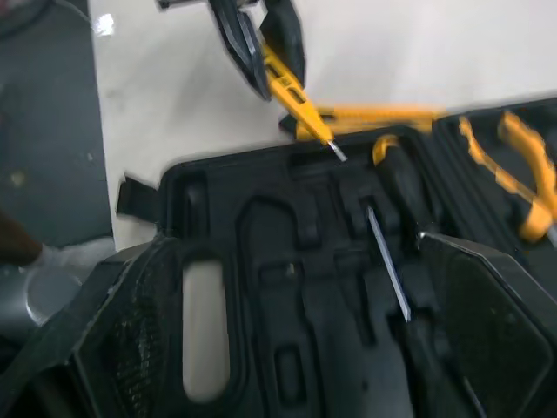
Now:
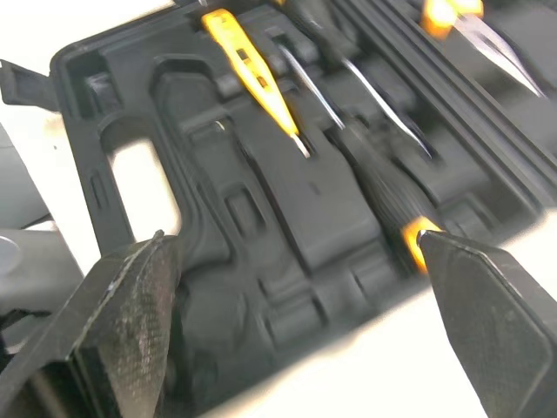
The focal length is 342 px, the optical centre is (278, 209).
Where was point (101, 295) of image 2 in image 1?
on the gripper
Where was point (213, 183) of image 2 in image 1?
[268, 333]
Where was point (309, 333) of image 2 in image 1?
out of view
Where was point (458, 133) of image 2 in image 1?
hidden
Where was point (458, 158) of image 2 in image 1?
hidden
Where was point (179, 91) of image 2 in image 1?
[263, 224]
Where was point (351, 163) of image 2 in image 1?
[407, 362]
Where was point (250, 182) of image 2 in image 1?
[302, 344]
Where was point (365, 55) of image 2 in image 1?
hidden
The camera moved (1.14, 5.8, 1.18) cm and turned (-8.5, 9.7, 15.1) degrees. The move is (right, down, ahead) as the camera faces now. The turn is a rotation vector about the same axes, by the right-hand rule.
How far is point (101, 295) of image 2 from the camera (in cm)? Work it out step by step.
Same point in image 1: it moves with the camera, so can't triangulate
Depth by eye ≈ 6.0 cm
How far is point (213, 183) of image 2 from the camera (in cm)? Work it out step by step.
Same point in image 1: (268, 333)
Lens distortion: small
With the camera's turn undone = (268, 333) rotated by (8.5, -9.7, -15.1) degrees = (237, 286)
Parallax in y = 286 - 183 = 103 px
Pixels from centre = 286 - 209 = 77 px
Depth = (focal length · move down - pixels from centre · move ahead) / parallax = (342 · 5.8 - 77 · 1.18) / 103 = (1983.6 - 90.86) / 103 = 1892.74 / 103 = 18.4 cm
